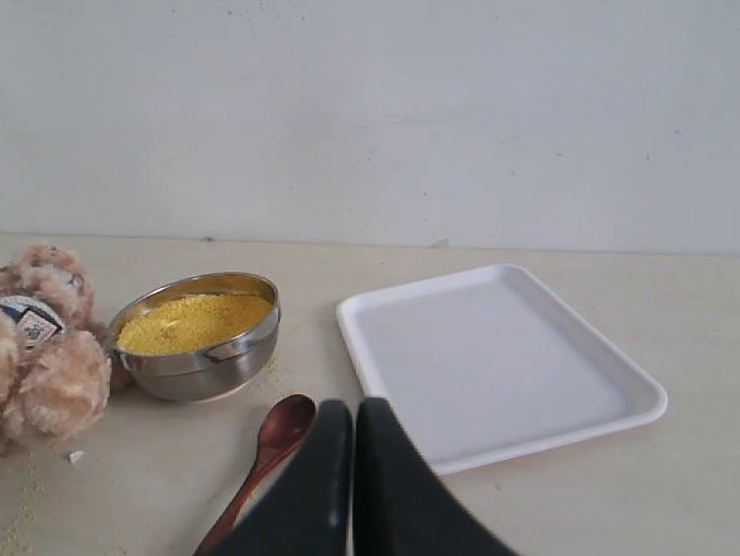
Query: What's the lateral misalignment of the tray near (493, 373) relative to the jaws (millimetres)?
Result: 111mm right
Query: right of the claw: the round steel bowl near (206, 373)? (Y/N)
Result: N
Query: Give me the side offset to the spoon near (286, 426), measured from the fingertips. I need it in millimetres.
Result: 49mm left
Query: How much more forward travel do the fingers need to be level with the round steel bowl near (206, 373) (millimetres)?
Result: 309mm
Query: what is distance of the tray near (493, 373) to the camera
I need it in millimetres.
Result: 492mm
